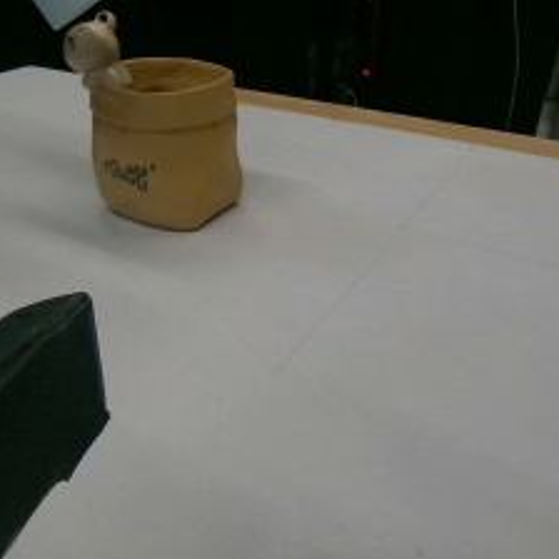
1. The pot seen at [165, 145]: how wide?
7.8 centimetres
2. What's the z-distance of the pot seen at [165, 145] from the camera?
27.4 centimetres
